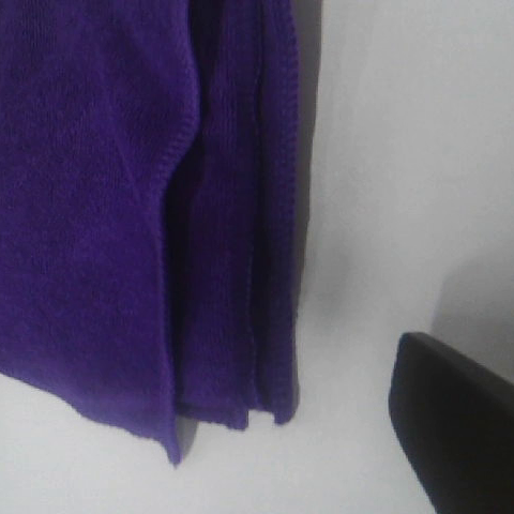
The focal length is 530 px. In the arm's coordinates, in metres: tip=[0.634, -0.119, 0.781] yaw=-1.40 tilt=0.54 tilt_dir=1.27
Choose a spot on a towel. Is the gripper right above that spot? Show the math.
Towel: at (90, 193)
Where the gripper would land: (246, 332)
Error right in the picture ≈ -0.057 m
Error up in the picture ≈ 0.038 m
Picture right, in the arm's axes = (cos(yaw), sin(yaw)) = (cos(-1.40), sin(-1.40)) = (0.170, -0.985)
Picture up, in the arm's axes = (-sin(yaw), cos(yaw)) = (0.985, 0.170)
Move = error right · picture right + error up · picture up = -0.057 · (0.170, -0.985) + 0.038 · (0.985, 0.170) = (0.028, 0.063) m
Goal = tip + move = (0.634, -0.119) + (0.028, 0.063) = (0.662, -0.056) m
Length of the move = √(0.028² + 0.063²) = 0.069 m
Lined up (within 0.02 m)? 0.069 ≥ 0.02, so no
